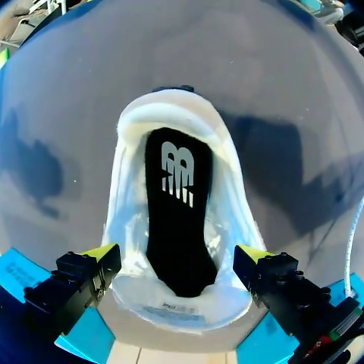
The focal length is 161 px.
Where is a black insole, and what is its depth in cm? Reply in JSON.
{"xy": [177, 220], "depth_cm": 15.1}
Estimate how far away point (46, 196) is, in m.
0.214
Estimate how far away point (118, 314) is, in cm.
27.0
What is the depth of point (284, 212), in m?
0.182
